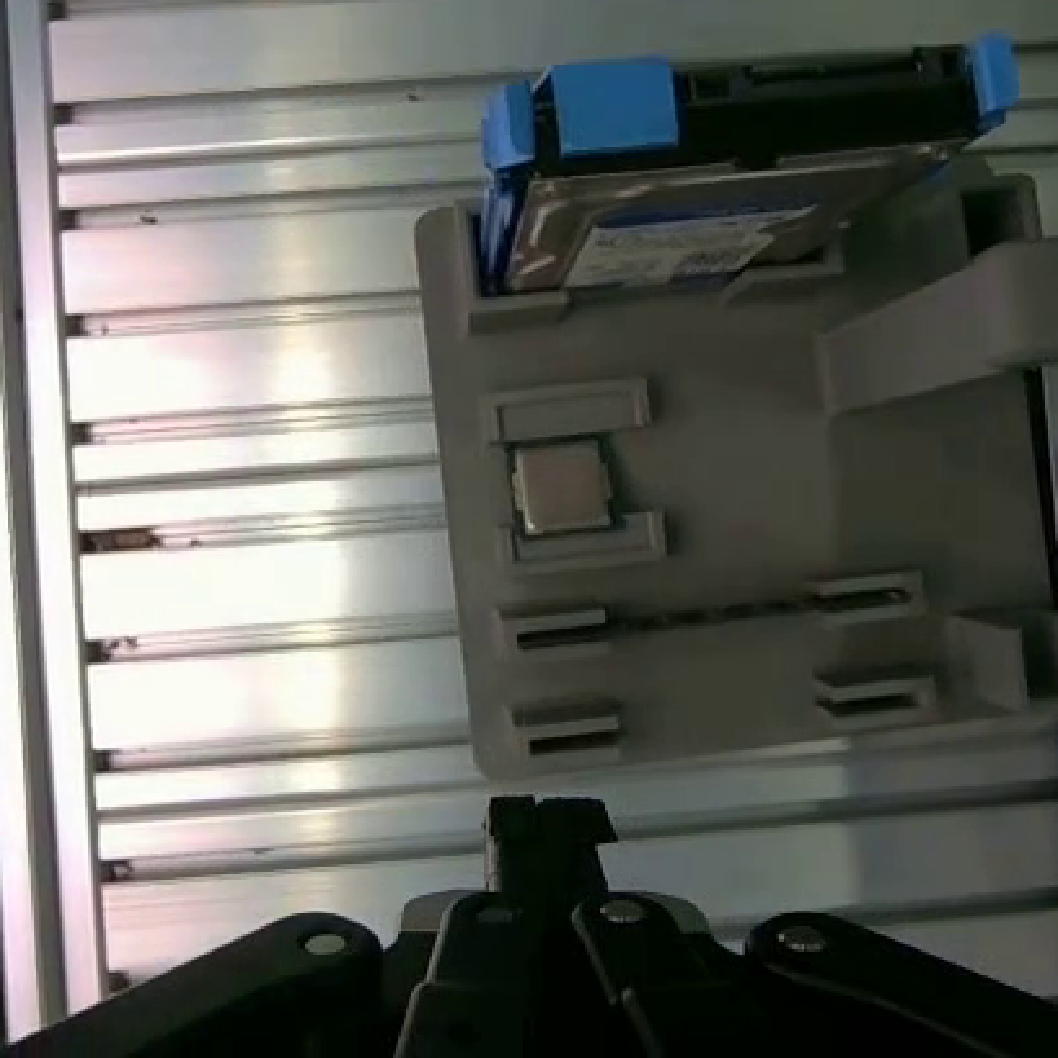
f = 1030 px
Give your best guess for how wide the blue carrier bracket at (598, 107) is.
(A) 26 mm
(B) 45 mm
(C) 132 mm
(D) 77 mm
A
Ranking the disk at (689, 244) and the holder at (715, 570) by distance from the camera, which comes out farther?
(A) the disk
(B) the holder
B
